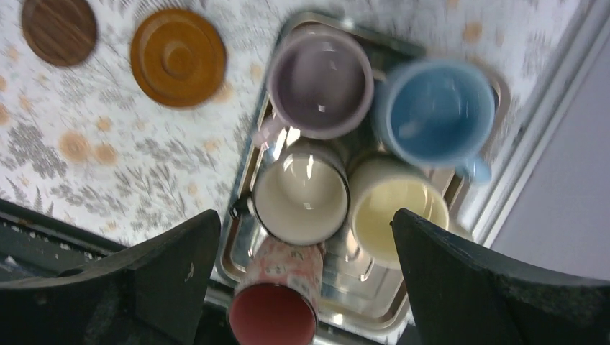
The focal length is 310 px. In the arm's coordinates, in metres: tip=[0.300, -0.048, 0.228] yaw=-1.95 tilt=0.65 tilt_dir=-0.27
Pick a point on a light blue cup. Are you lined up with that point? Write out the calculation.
Light blue cup: at (435, 106)
Going straight down, the gripper lands at: (320, 164)
Offset right in the image ≈ 0.123 m
Offset up in the image ≈ 0.049 m
Image right, in the arm's axes = (cos(yaw), sin(yaw)) = (cos(-1.95), sin(-1.95)) = (-0.370, -0.929)
Image up, in the arm's axes = (-sin(yaw), cos(yaw)) = (0.929, -0.370)
Move = offset right * image right + offset up * image up = 0.123 * (-0.370, -0.929) + 0.049 * (0.929, -0.370) = (0.000, -0.132) m
Target = tip + move = (0.300, -0.048) + (0.000, -0.132) = (0.300, -0.180) m
Length of the move = sqrt(0.000^2 + (-0.132)^2) = 0.132 m
Lined up (within 0.02 m)? 0.132 >= 0.02, so no
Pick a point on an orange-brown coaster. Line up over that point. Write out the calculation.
Orange-brown coaster: at (178, 57)
Going straight down, the gripper lands at: (320, 164)
Offset right in the image ≈ -0.165 m
Offset up in the image ≈ 0.106 m
Image right, in the arm's axes = (cos(yaw), sin(yaw)) = (cos(-1.95), sin(-1.95)) = (-0.370, -0.929)
Image up, in the arm's axes = (-sin(yaw), cos(yaw)) = (0.929, -0.370)
Move = offset right * image right + offset up * image up = -0.165 * (-0.370, -0.929) + 0.106 * (0.929, -0.370) = (0.160, 0.114) m
Target = tip + move = (0.300, -0.048) + (0.160, 0.114) = (0.460, 0.066) m
Length of the move = sqrt(0.160^2 + 0.114^2) = 0.196 m
Lined up before moving (within 0.02 m)? 0.196 >= 0.02, so no
